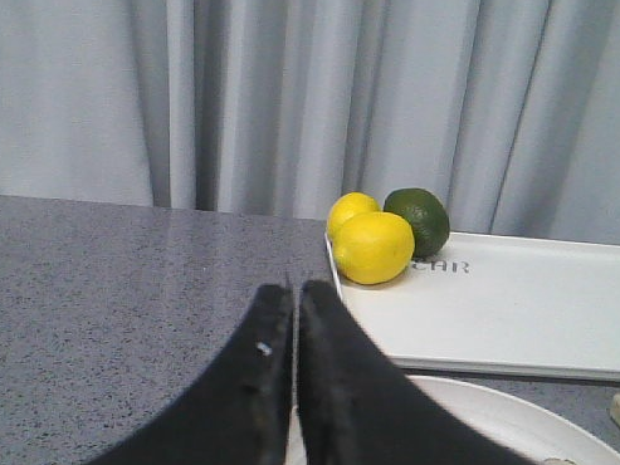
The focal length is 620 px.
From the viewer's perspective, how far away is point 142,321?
476mm

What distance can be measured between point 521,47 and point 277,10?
27.8 centimetres

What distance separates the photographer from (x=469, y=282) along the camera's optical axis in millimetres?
600

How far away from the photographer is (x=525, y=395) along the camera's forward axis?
433mm

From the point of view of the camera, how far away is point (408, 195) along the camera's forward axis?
0.636 metres

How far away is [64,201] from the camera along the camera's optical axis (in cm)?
71.3

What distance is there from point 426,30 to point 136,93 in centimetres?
33.7

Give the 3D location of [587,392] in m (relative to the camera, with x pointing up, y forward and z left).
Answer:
(-0.109, 0.444, -0.191)

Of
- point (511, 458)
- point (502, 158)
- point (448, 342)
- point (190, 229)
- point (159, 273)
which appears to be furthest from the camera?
point (502, 158)

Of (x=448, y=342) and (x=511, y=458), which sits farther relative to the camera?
(x=448, y=342)

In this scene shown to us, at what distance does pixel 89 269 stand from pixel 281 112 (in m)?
0.308

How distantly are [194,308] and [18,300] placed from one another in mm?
137

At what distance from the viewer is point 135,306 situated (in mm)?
499

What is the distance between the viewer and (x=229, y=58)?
69.4 centimetres

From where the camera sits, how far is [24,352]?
423mm

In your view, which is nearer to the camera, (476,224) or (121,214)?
(121,214)

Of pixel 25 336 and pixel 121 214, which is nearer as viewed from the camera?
pixel 25 336

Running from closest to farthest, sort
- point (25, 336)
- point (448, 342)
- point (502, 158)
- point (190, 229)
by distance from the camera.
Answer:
point (25, 336)
point (448, 342)
point (190, 229)
point (502, 158)

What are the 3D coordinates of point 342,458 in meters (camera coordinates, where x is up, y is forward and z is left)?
(-0.023, 0.067, -0.003)

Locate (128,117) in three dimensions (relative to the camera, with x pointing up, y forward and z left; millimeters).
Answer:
(132, 697, 208)

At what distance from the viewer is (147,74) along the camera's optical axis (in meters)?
0.702

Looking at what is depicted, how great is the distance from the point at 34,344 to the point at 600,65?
2.184ft

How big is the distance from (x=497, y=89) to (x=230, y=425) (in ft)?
2.270
